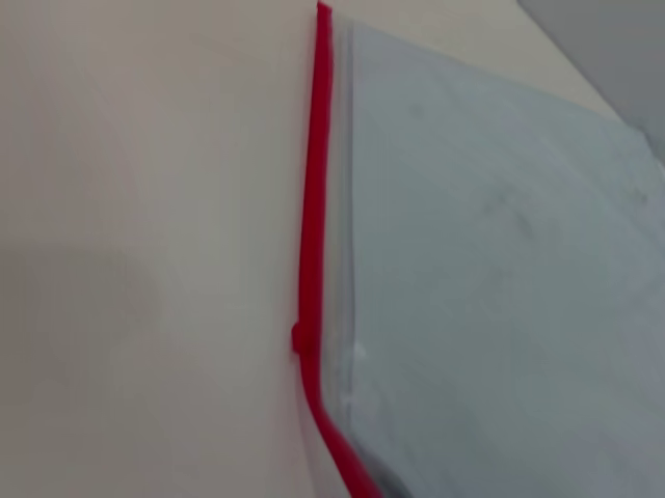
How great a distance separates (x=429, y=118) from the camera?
0.35 m

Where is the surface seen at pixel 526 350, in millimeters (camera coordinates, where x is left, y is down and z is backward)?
(-91, 48, -307)

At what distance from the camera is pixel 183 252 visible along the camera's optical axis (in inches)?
9.08

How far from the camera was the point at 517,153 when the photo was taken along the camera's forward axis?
14.77 inches

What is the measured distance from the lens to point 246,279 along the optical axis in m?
0.24

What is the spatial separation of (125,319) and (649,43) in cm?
36.9

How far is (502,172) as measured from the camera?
14.15 inches

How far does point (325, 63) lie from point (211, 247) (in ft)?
0.41

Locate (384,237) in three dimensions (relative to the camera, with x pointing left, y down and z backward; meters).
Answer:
(-0.021, -0.006, -0.295)

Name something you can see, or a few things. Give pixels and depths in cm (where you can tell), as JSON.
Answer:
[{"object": "zipper", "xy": [310, 206]}, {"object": "bag", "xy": [488, 289], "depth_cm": 31.2}]

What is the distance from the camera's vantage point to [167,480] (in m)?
0.20

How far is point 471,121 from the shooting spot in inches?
14.52

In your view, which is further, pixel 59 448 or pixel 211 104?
pixel 211 104

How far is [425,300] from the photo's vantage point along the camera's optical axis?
28.9 centimetres

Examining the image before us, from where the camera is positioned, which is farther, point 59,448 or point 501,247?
point 501,247

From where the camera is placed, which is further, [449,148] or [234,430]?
[449,148]

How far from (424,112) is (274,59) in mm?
95

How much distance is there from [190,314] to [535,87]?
0.30 m
